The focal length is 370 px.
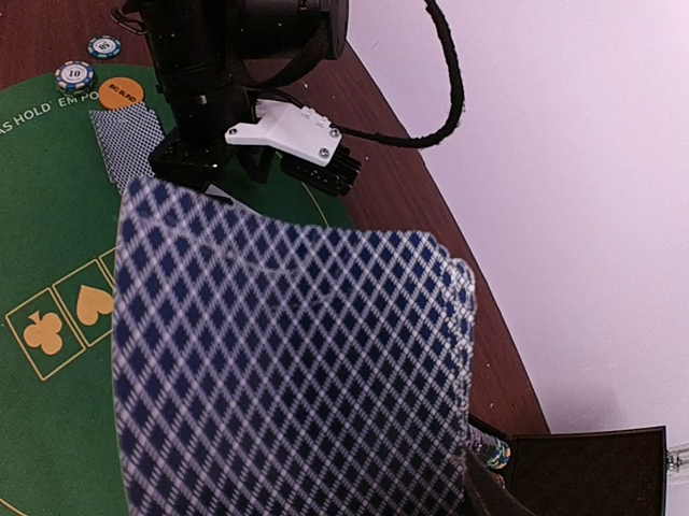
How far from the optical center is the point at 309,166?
245mm

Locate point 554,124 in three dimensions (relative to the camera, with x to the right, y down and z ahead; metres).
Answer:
(0.288, -0.184, 0.435)

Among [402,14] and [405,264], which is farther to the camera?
[402,14]

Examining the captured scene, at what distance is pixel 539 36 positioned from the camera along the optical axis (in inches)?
16.00

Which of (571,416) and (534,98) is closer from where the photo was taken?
(534,98)

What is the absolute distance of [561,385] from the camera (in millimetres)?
512

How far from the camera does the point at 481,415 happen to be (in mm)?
436

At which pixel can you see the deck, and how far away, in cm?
(291,376), 5.6 cm

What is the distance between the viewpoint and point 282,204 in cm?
37.1

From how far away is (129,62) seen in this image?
0.315 metres

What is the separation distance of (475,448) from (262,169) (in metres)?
0.368

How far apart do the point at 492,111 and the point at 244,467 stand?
0.560m

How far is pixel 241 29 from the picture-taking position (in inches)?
6.63

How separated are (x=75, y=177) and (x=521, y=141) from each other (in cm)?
54.6

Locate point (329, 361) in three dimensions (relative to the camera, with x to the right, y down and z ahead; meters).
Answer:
(-0.003, 0.018, 0.061)

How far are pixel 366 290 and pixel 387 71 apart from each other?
627 millimetres

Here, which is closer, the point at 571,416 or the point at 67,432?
the point at 67,432

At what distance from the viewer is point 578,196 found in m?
0.440
